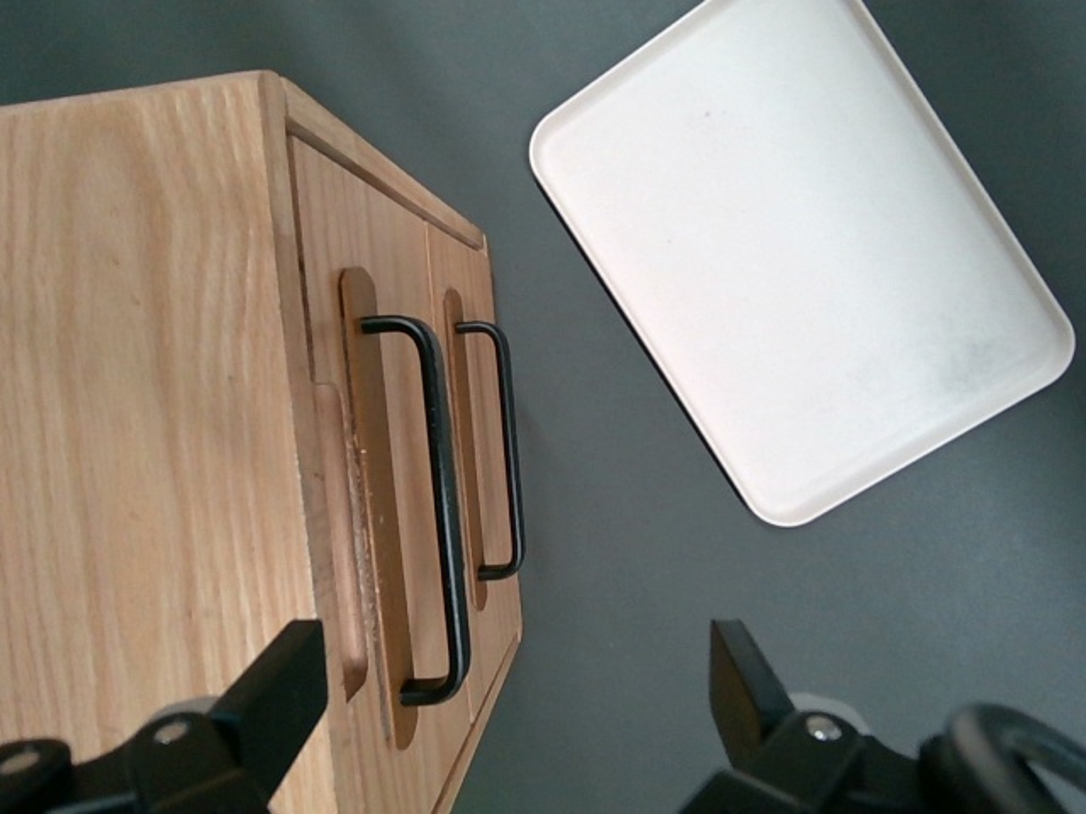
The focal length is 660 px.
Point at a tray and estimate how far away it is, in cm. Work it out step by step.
Position in the image: (811, 263)
Edges: (663, 33), (931, 450)
Size in pixels = sqrt((931 - 663)**2 + (450 - 33)**2) = 496 px
True size ~ 38.3 cm
Depth = focal length * true size / size in pixels = 660 * 38.3 / 496 = 51.0 cm
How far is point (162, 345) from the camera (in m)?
0.223
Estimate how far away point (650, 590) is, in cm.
54.5
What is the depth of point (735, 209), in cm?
50.7
